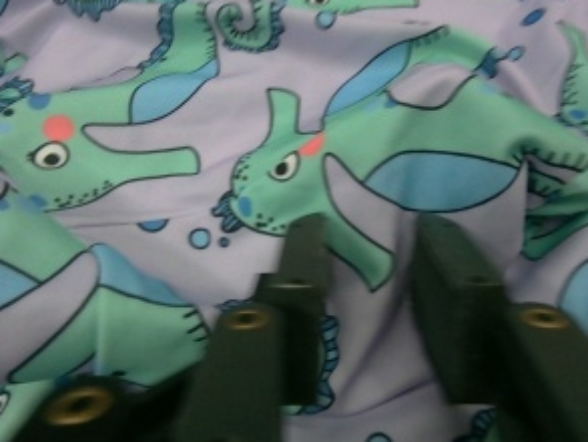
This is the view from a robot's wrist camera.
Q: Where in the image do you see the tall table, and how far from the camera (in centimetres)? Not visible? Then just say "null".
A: null
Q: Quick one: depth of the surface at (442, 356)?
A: 8 centimeters
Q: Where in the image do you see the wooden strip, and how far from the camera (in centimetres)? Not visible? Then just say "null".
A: null
